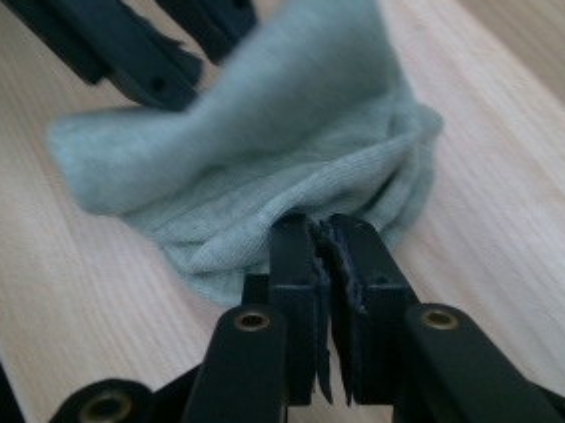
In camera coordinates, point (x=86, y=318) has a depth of 4.9 in.
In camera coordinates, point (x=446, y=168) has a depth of 4.9 in.
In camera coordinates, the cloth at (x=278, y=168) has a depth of 3.8 in.
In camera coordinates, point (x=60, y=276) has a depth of 5.0 in.
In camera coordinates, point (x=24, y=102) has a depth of 5.7 in.
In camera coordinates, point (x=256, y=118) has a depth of 3.5 in.
